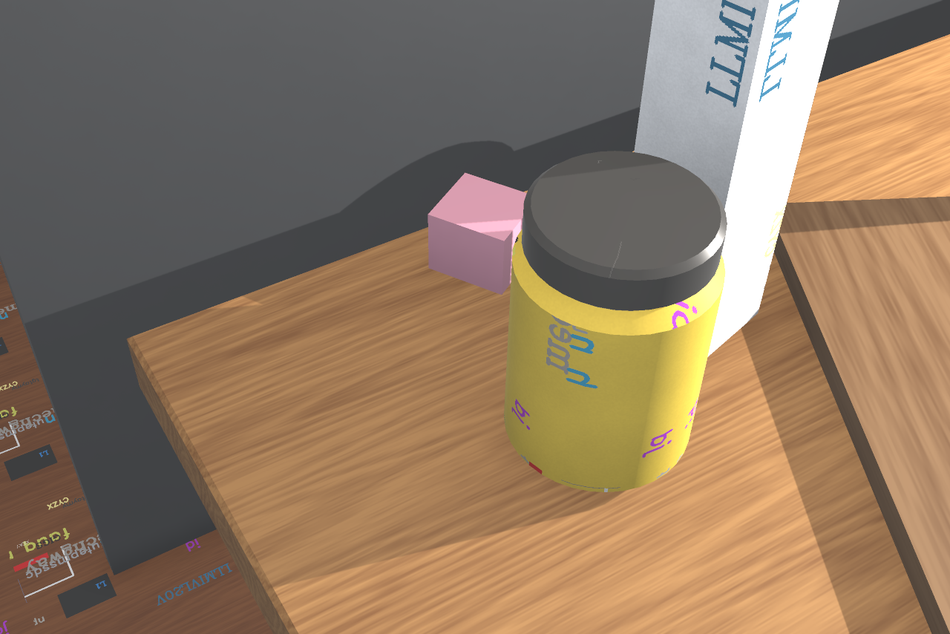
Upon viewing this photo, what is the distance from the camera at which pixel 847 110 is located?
0.531 m

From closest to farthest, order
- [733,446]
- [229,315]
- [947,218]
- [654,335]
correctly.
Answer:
[654,335] < [733,446] < [229,315] < [947,218]

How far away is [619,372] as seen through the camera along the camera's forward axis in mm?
325

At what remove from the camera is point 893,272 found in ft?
1.426

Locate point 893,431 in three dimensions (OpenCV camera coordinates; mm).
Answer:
(138, 38, 377)

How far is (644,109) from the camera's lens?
0.359 m

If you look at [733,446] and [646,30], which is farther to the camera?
[646,30]

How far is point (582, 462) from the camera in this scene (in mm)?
354

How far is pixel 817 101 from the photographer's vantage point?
1.758ft

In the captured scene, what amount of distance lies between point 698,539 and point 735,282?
92 mm

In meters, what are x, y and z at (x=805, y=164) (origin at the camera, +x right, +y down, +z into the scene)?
(0.144, -0.066, 0.500)

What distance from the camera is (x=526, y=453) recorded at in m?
0.368

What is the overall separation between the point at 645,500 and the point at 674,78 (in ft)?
0.435

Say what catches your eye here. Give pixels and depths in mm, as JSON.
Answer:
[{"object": "block", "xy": [476, 232], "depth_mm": 422}]

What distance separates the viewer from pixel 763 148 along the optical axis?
1.165 feet

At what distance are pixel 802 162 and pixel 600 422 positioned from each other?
0.217 m

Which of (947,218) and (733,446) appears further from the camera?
(947,218)

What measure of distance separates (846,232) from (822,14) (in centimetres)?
13.4
